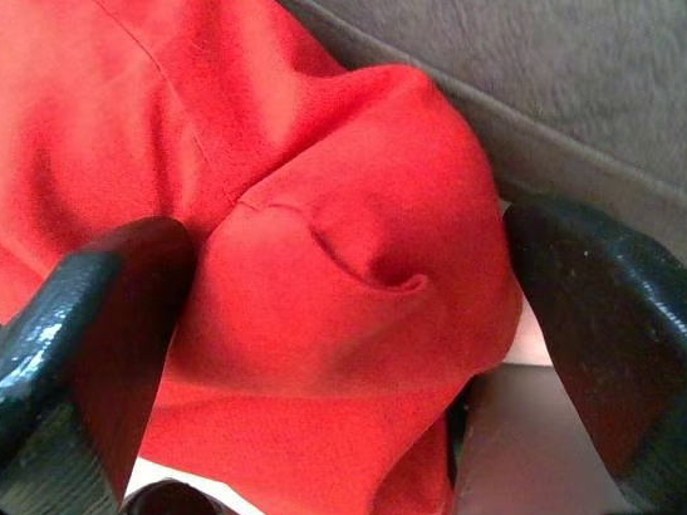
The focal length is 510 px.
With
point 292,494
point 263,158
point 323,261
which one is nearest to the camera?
point 323,261

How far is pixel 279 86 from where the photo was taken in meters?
0.10

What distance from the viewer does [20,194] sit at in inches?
3.96

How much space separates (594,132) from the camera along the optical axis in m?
0.13

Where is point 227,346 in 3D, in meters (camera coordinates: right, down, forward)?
(-0.020, 0.015, 0.087)

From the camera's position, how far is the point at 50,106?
0.10 metres

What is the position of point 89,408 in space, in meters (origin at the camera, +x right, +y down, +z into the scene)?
(-0.031, 0.018, 0.062)

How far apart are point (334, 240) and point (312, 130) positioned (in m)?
0.03

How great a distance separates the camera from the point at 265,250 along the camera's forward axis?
0.265 ft

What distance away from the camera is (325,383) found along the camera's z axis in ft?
0.28

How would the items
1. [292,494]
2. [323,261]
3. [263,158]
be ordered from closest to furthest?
1. [323,261]
2. [263,158]
3. [292,494]

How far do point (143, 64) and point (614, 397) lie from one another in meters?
0.10

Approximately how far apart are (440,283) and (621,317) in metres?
0.03

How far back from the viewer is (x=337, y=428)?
0.362 feet

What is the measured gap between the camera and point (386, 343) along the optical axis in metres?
0.08

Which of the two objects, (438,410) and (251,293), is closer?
(251,293)

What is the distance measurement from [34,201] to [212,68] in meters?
0.04

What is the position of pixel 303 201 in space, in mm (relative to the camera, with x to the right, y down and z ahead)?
(-7, -9, 82)

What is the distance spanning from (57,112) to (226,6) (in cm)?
4.4

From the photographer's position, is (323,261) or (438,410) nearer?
(323,261)

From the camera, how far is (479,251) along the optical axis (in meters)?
0.09

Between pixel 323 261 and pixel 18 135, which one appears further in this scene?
pixel 18 135
